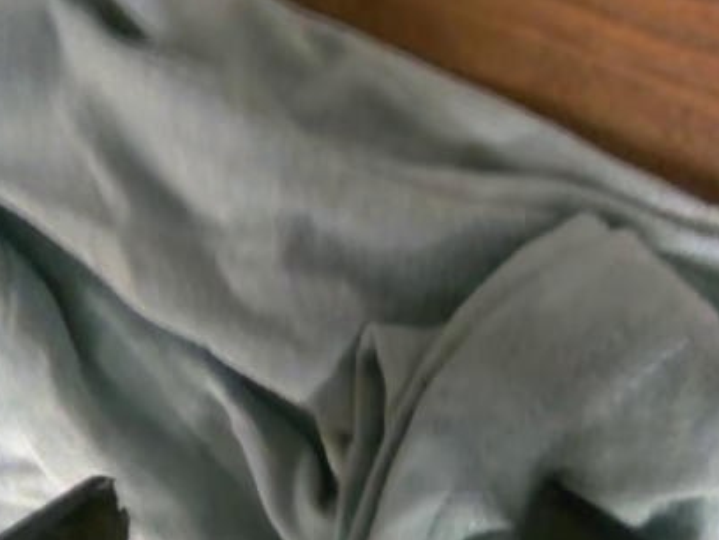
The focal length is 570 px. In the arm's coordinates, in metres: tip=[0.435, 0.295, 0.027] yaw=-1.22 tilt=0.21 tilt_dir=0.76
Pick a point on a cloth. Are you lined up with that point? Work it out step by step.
Cloth: pixel (184, 255)
Spot straight below the gripper: (324, 490)
Error right in the image ≈ -0.023 m
Error up in the image ≈ 0.041 m
Image right, in the arm's axes = (cos(yaw), sin(yaw)) = (cos(-1.22), sin(-1.22)) = (0.344, -0.939)
Image up, in the arm's axes = (-sin(yaw), cos(yaw)) = (0.939, 0.344)
Move = error right × image right + error up × image up = -0.023 × (0.344, -0.939) + 0.041 × (0.939, 0.344) = (0.031, 0.036) m
Target = tip + move = (0.435, 0.295) + (0.031, 0.036) = (0.466, 0.331) m
Length of the move = √(0.031² + 0.036²) = 0.048 m
Lined up (within 0.02 m)? 0.048 ≥ 0.02, so no
